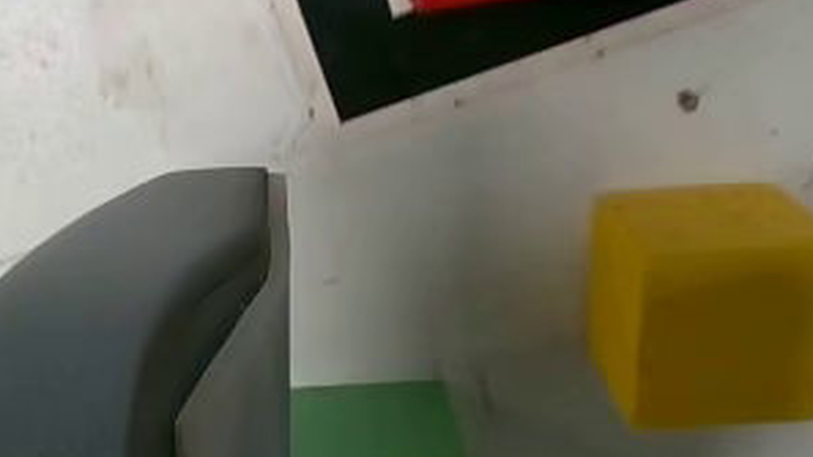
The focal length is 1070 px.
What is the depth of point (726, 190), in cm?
23.6
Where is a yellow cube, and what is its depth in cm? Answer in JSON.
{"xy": [715, 280], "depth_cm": 21.1}
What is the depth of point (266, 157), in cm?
24.0
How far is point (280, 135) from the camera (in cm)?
23.8
